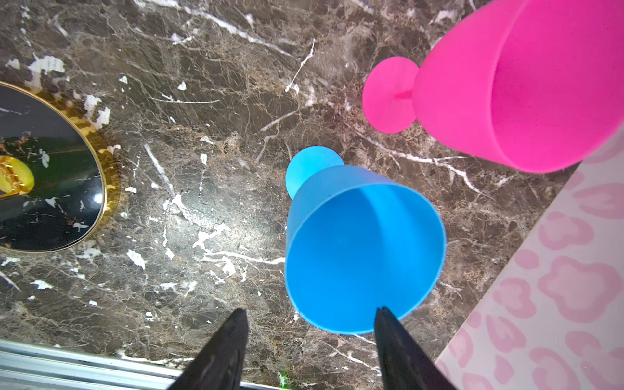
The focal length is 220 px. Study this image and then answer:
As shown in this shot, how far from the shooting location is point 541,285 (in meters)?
0.368

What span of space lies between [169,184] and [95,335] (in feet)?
0.746

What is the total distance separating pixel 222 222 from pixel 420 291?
222mm

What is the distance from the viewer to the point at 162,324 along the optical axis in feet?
0.972

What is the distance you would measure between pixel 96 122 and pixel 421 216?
301 millimetres

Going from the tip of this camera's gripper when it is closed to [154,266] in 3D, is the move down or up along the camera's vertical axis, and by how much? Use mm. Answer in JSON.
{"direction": "down", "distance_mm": 32}

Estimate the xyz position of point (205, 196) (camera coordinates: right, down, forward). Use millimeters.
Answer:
(-121, 0, 253)

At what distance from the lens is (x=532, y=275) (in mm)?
382

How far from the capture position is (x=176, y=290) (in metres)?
0.284

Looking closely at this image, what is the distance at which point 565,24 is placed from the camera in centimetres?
11.3

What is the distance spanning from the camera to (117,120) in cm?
21.9

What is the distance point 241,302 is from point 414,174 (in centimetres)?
28.3

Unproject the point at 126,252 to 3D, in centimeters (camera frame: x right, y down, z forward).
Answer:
(-21.9, 6.3, 26.0)

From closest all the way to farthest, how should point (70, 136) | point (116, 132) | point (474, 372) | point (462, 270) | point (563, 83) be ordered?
point (563, 83) < point (70, 136) < point (116, 132) < point (462, 270) < point (474, 372)

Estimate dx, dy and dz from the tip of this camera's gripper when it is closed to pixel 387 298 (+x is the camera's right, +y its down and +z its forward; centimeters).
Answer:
(4.8, 0.8, 3.8)

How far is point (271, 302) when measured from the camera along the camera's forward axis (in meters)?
0.310

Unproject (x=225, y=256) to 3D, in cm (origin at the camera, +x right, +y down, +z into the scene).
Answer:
(-10.8, 7.3, 27.9)

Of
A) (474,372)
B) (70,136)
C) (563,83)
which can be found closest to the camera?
(563,83)

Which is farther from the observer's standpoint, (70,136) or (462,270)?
(462,270)

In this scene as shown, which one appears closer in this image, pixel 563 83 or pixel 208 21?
pixel 563 83

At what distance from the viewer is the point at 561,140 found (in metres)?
0.116

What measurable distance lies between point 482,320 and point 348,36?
0.525m

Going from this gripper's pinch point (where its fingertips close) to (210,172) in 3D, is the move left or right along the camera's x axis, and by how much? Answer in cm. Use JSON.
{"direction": "left", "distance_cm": 11.1}

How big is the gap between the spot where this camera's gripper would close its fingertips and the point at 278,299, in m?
0.237

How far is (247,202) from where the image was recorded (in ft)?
0.860

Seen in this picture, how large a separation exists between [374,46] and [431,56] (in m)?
0.109
